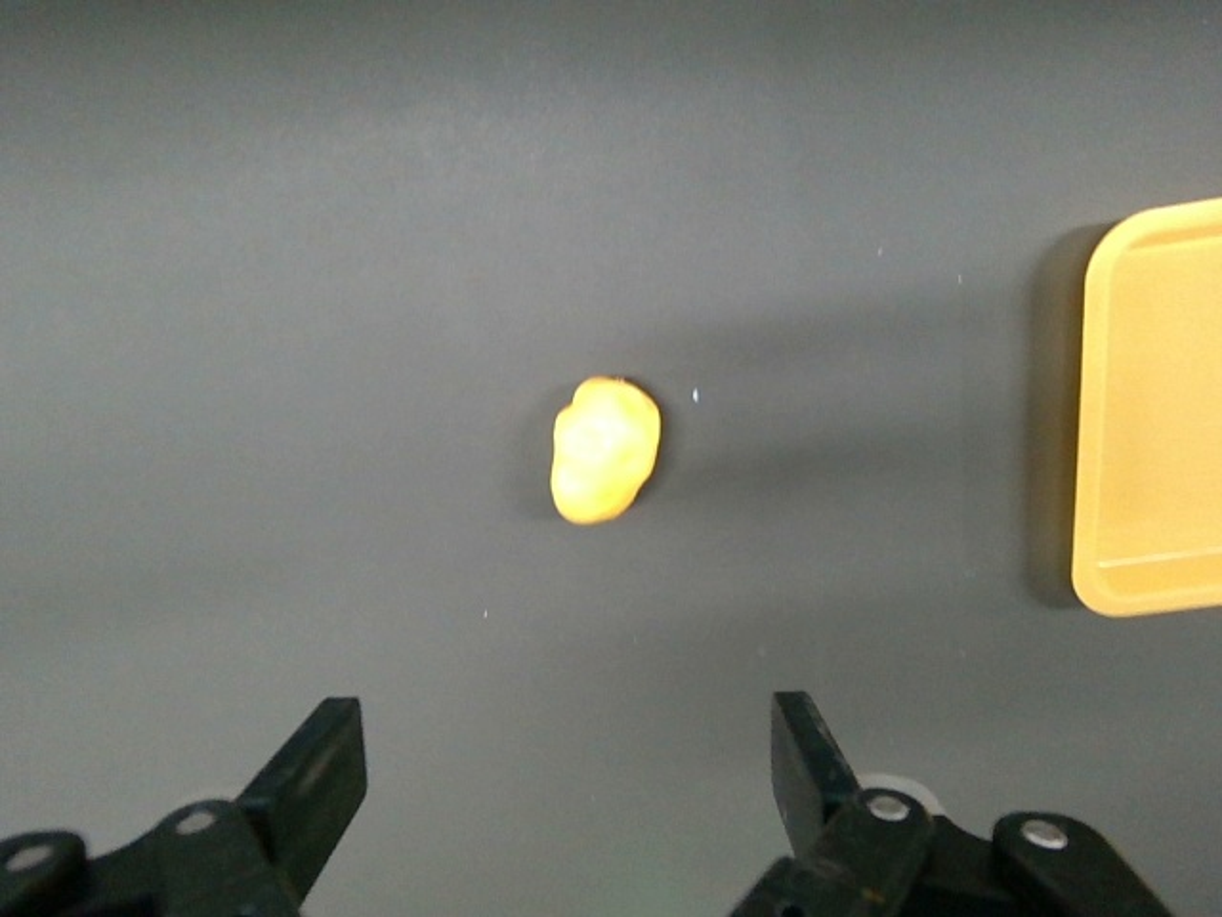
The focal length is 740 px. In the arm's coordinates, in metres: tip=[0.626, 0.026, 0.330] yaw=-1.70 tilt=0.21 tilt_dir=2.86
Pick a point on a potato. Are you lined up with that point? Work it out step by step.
Potato: pixel (604, 451)
Spot straight below the gripper: (614, 429)
Offset right in the image ≈ -0.007 m
Offset up in the image ≈ -0.012 m
Image right, in the arm's axes = (cos(yaw), sin(yaw)) = (cos(-1.70), sin(-1.70)) = (-0.129, -0.992)
Image up, in the arm's axes = (-sin(yaw), cos(yaw)) = (0.992, -0.129)
Move = offset right * image right + offset up * image up = -0.007 * (-0.129, -0.992) + (-0.012) * (0.992, -0.129) = (-0.011, 0.008) m
Goal = tip + move = (0.626, 0.026) + (-0.011, 0.008) = (0.615, 0.034) m
Length of the move = sqrt((-0.011)^2 + 0.008^2) = 0.014 m
Lined up (within 0.02 m)? 0.014 < 0.02, so yes
